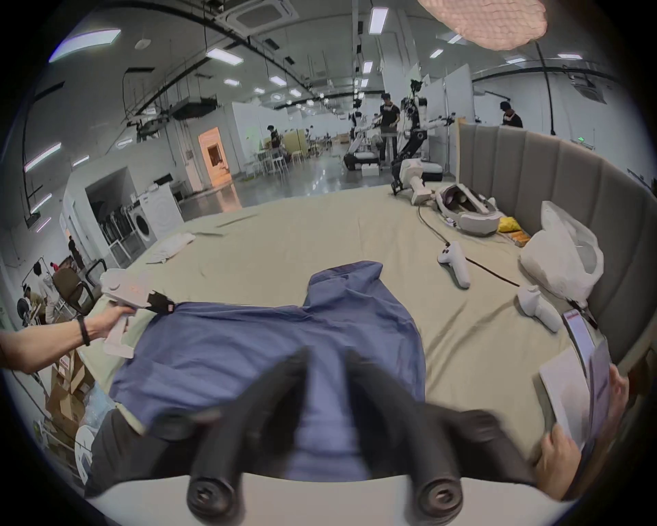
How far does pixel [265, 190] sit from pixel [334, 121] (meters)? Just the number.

4.68

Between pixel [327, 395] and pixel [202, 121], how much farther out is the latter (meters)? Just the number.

4.89

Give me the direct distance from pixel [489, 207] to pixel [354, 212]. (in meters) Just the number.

0.52

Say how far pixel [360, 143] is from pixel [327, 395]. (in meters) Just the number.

4.25

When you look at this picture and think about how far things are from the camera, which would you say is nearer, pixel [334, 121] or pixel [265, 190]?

pixel [265, 190]

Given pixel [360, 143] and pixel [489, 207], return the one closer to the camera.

pixel [489, 207]

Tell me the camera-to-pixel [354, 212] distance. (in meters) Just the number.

0.74

